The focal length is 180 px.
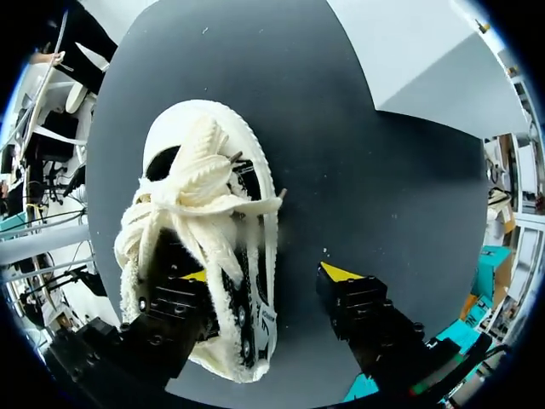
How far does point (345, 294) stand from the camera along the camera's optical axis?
0.068 metres

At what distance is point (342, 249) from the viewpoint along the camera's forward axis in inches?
5.93

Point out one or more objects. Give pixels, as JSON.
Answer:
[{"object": "shoe", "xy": [204, 195]}]

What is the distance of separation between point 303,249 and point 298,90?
14.3 centimetres

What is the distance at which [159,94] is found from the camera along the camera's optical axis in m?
0.142

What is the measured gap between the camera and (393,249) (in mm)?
150

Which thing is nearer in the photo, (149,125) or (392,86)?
(392,86)

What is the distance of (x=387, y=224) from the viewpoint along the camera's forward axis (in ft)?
0.488

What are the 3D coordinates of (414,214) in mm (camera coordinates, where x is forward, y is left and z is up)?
(148, -149, -13)

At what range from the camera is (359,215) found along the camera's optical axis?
0.148 m

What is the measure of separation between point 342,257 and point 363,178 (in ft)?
0.243

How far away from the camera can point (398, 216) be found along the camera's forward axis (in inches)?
5.83

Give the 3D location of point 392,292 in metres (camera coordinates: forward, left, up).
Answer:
(0.154, -0.137, -0.104)

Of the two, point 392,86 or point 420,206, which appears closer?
point 392,86

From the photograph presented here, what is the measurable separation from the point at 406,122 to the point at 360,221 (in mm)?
123

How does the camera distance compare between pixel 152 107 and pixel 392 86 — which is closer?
pixel 392 86

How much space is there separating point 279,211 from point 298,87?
0.378ft

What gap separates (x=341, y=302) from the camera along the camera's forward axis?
6.7 cm
